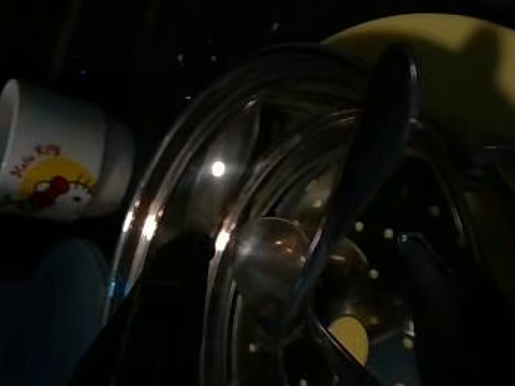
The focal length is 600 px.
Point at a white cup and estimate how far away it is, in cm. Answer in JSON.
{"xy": [57, 162], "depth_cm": 35.7}
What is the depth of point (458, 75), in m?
0.18
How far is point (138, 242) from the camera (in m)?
0.24
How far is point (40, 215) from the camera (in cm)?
37.8
